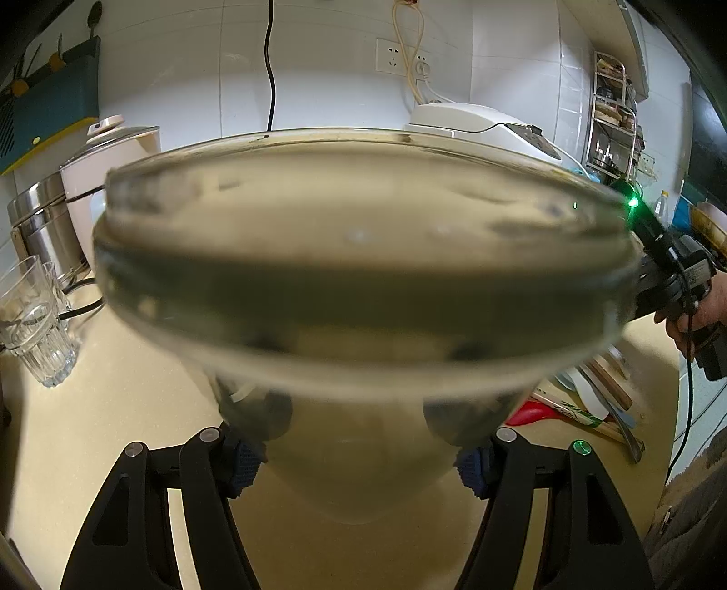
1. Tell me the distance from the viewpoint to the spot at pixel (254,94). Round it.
0.37 m.
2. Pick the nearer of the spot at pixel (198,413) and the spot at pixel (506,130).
The spot at pixel (198,413).
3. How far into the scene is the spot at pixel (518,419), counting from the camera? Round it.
0.16 m.
